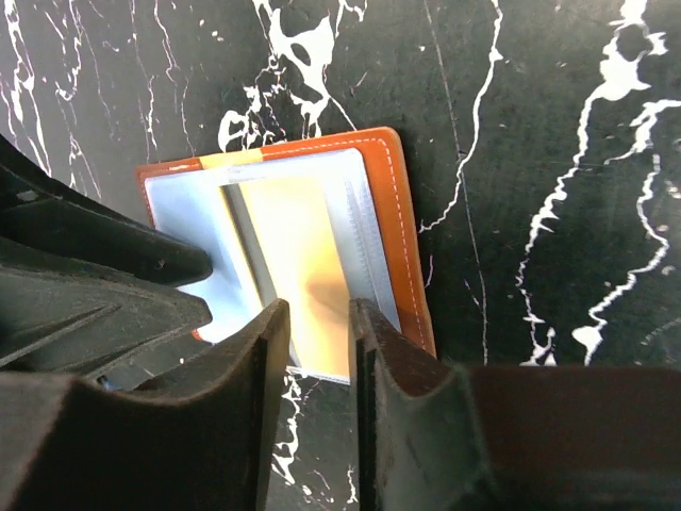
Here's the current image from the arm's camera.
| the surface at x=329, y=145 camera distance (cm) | 13.8 |
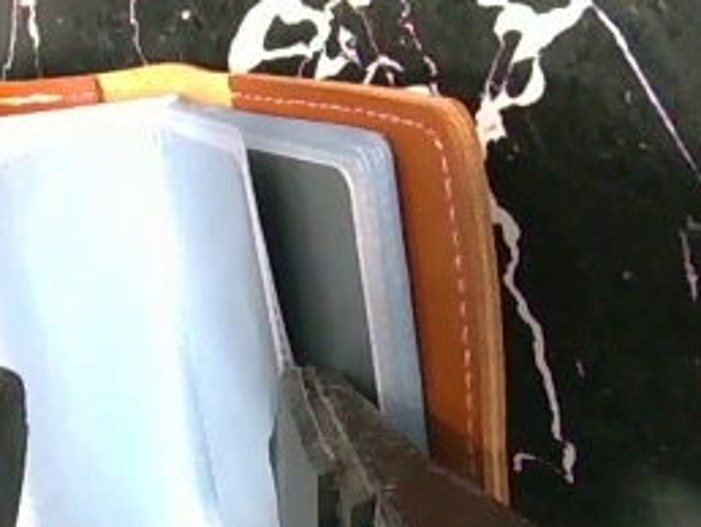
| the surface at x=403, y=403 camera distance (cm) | 14.8 |
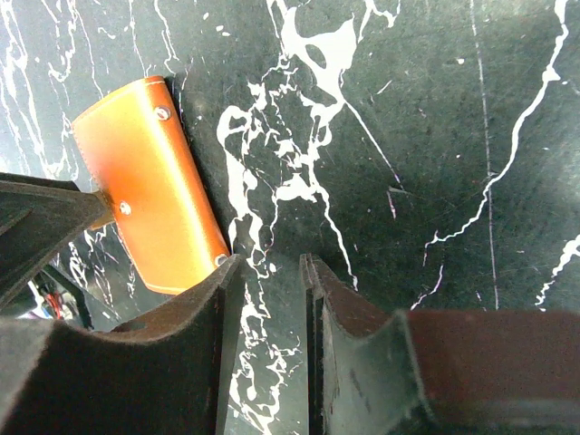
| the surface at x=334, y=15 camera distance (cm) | 10.6 |
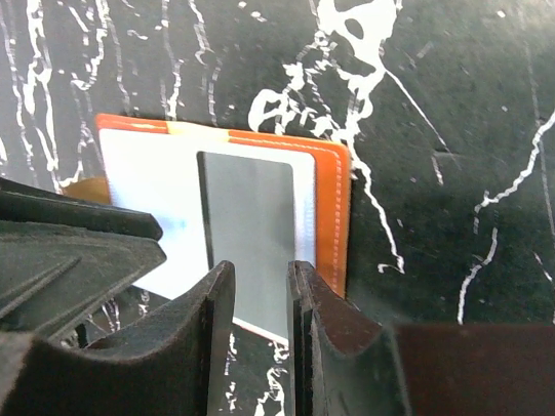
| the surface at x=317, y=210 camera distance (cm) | 16.2 |
